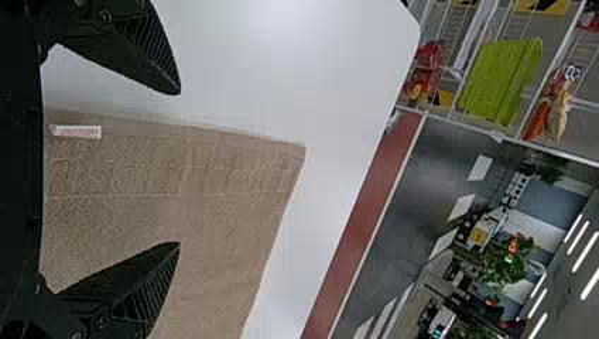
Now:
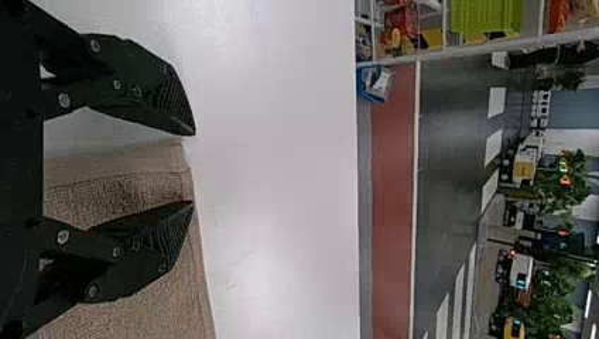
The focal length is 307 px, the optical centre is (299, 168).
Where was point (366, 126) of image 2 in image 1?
hidden
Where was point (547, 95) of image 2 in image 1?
[525, 180]
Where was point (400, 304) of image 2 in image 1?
[330, 308]
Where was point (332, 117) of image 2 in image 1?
[362, 153]
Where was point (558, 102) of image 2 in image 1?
[532, 190]
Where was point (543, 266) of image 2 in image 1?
[462, 326]
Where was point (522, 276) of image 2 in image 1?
[440, 327]
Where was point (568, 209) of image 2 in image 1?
[501, 284]
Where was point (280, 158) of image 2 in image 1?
[331, 166]
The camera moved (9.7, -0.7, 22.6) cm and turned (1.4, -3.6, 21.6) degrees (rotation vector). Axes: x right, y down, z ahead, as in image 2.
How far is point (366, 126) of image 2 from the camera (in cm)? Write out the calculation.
Same point in image 1: hidden, so can't triangulate
Depth ≈ 206.7 cm
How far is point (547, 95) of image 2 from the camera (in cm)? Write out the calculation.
Same point in image 1: (525, 180)
Lens distortion: small
Corrected for the turn = (525, 180) rotated by (-1.4, 3.6, -21.6) degrees = (544, 96)
Parallax in x = 544 - 547 = -3 px, too small to triangulate
Depth ≈ 1041.1 cm
